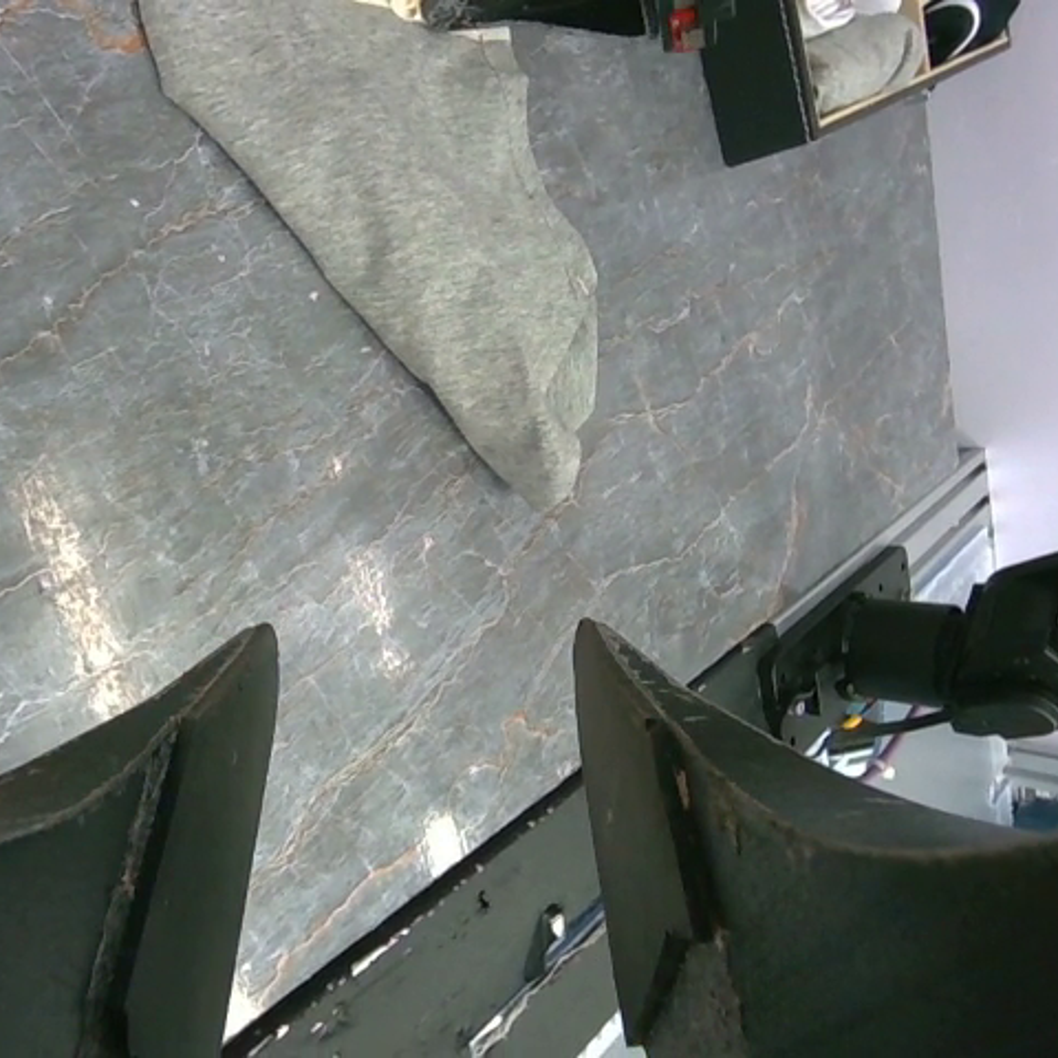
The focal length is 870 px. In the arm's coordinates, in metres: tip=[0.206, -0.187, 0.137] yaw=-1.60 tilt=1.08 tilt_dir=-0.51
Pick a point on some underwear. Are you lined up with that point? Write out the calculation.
Underwear: pixel (411, 210)
Spot straight below the gripper: (134, 604)
Error right in the picture ≈ 0.077 m
Error up in the picture ≈ 0.123 m
Picture right, in the arm's axes = (cos(yaw), sin(yaw)) = (cos(-1.60), sin(-1.60)) = (-0.029, -1.000)
Picture up, in the arm's axes = (-sin(yaw), cos(yaw)) = (1.000, -0.029)
Move = error right * picture right + error up * picture up = 0.077 * (-0.029, -1.000) + 0.123 * (1.000, -0.029) = (0.121, -0.081) m
Goal = tip + move = (0.206, -0.187) + (0.121, -0.081) = (0.327, -0.268) m
Distance to move = sqrt(0.121^2 + (-0.081)^2) = 0.146 m
Lined up (within 0.02 m)? 0.146 >= 0.02, so no
